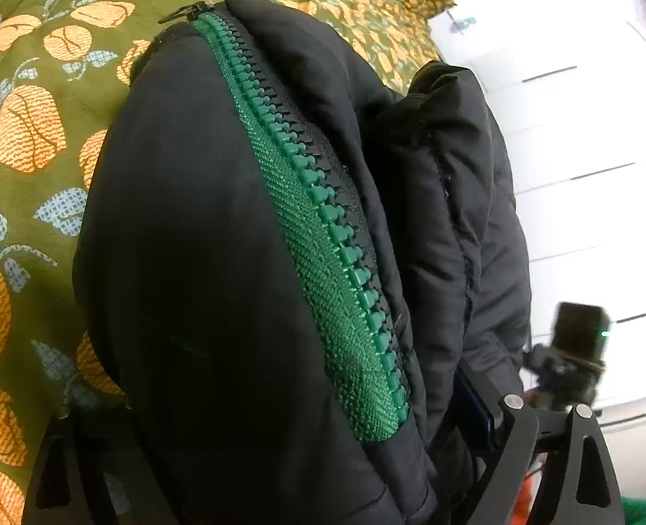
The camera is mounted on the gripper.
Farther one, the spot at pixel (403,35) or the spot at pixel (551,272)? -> The spot at pixel (551,272).
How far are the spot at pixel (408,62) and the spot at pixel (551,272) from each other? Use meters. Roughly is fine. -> Approximately 1.28 metres.
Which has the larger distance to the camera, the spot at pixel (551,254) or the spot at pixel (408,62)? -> The spot at pixel (551,254).
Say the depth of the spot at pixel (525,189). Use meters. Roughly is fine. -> Approximately 1.21 metres.
